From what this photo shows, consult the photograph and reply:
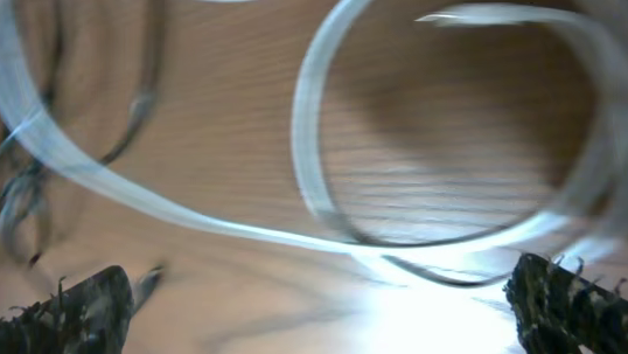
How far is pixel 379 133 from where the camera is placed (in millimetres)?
149

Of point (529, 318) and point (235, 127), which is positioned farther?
point (235, 127)

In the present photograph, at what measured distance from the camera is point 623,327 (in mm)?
65

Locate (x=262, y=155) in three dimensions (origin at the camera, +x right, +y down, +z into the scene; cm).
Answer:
(-2.5, -1.0, 18.0)

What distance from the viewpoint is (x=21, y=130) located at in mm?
303

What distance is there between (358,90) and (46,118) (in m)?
0.26

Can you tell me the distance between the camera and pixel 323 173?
0.16 m

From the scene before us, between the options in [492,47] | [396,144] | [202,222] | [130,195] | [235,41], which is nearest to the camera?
[492,47]

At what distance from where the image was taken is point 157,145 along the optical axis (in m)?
0.22

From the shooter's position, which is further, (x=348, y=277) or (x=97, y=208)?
(x=97, y=208)

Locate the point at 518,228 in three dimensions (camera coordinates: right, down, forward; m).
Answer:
(0.069, 0.017, 0.128)

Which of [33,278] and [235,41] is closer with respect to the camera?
[235,41]

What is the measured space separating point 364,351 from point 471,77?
11.9 cm

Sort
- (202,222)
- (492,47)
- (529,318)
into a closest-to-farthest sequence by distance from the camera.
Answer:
(529,318) → (492,47) → (202,222)

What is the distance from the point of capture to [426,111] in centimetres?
13.8

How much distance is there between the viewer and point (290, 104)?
16.8cm

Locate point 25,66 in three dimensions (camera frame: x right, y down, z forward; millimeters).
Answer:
(-224, -86, 286)

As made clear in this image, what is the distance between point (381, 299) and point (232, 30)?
0.14m

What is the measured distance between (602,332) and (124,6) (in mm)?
255

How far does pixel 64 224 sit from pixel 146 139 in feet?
0.41

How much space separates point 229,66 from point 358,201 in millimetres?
91

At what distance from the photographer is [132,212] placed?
23.9cm

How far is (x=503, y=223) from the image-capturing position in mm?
130
